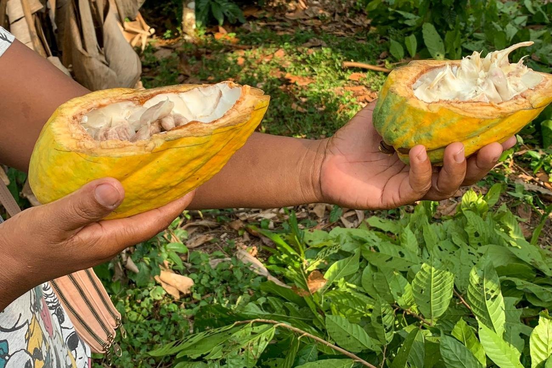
the white cacao pulp at (159, 113) actual length (m): 0.11
the cacao pod half at (145, 141) breadth (m): 0.08
approx. length of the cacao pod half at (145, 141) (m): 0.16
